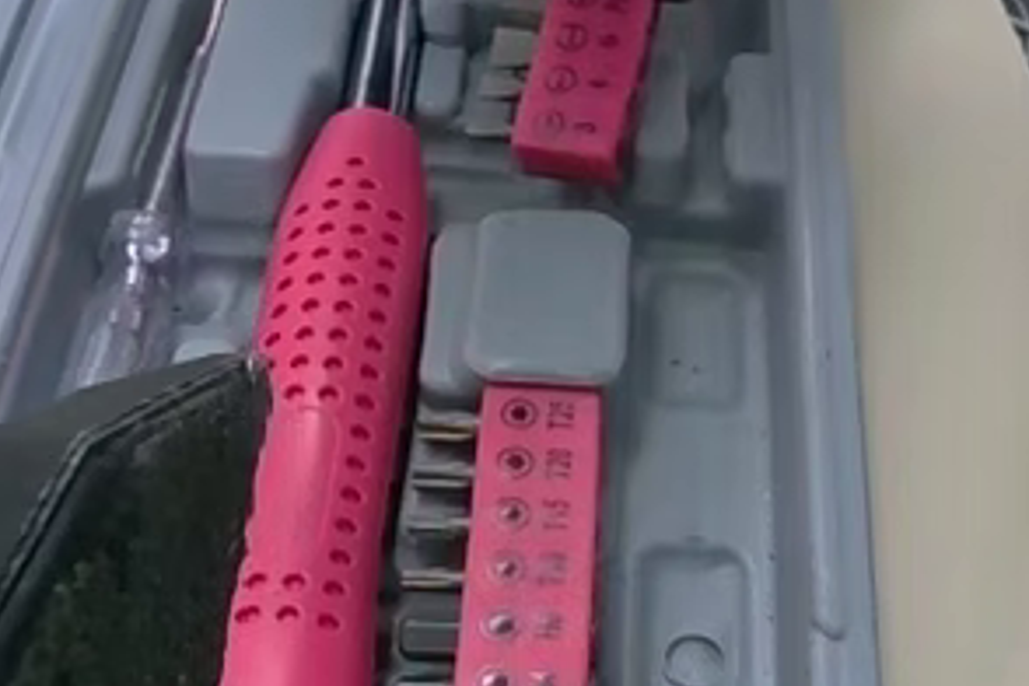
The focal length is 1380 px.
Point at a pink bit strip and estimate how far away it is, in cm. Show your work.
Pixel: (530, 547)
Opposite edges: (466, 544), (595, 552)
Apparent size = √((595 - 466)² + (552 - 544)²) = 129 px
Actual size ≈ 1.7 cm
Distance from the camera = focal length × actual size / apparent size = 1380 × 1.7 / 129 = 18.2 cm
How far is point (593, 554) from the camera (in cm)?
17.8
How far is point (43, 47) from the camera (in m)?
0.20
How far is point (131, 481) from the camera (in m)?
0.07
